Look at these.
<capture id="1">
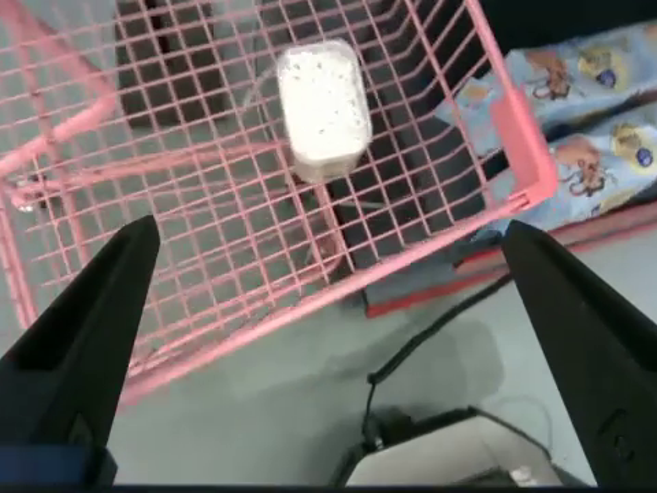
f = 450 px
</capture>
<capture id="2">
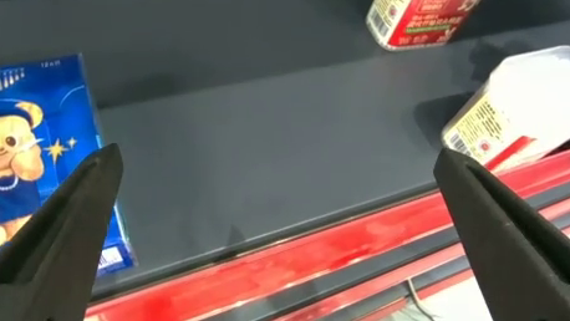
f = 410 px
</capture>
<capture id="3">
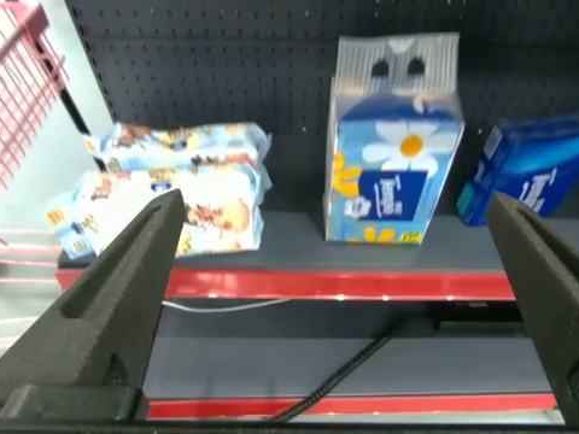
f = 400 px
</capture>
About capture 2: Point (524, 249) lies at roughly 9.1 centimetres from the camera.
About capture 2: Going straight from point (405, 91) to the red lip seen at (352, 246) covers 16.2 centimetres.
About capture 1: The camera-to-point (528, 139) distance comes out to 31.7 centimetres.
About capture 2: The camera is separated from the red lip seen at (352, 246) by 31.1 centimetres.
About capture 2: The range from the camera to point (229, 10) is 41.0 centimetres.
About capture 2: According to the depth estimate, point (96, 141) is 24.3 centimetres from the camera.
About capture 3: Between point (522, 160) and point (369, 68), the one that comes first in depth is point (369, 68).
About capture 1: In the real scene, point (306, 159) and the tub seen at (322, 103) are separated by 4.2 centimetres, point to point.
